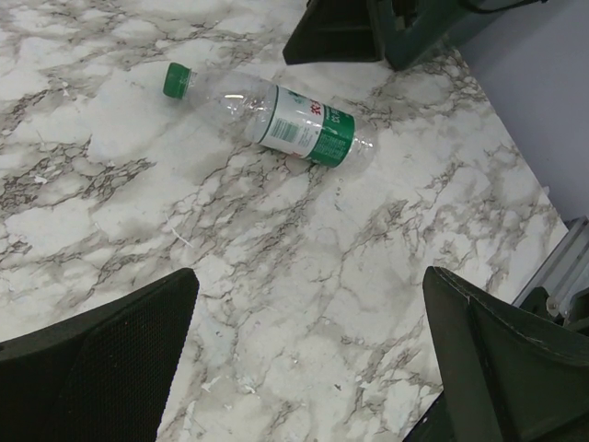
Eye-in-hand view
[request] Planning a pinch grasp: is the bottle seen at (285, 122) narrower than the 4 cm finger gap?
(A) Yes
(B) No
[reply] (B)
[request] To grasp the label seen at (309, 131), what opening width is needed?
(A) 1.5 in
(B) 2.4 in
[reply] (B)
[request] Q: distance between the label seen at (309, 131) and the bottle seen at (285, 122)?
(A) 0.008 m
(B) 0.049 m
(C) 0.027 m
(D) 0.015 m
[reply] (C)
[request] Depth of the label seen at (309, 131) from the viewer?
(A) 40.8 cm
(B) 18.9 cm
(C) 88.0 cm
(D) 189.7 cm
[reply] (A)
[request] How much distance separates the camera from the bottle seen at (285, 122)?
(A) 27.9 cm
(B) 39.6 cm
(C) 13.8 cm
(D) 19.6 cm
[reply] (B)
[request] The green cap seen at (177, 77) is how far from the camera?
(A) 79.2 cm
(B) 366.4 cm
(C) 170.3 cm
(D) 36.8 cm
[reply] (D)
